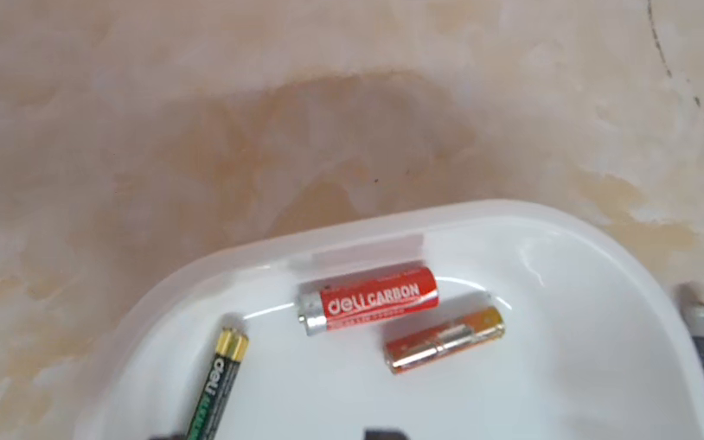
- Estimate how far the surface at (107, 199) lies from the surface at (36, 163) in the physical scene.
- 3.2 cm.
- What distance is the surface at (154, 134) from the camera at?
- 22.4 cm.
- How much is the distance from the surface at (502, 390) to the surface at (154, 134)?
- 15.9 cm.
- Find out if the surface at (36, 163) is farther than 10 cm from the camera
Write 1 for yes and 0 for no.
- 1
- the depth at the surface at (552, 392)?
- 22.8 cm.
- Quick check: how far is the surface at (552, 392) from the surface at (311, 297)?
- 9.0 cm.
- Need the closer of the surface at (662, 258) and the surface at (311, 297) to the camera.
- The surface at (311, 297).
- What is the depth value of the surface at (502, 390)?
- 23.0 cm.
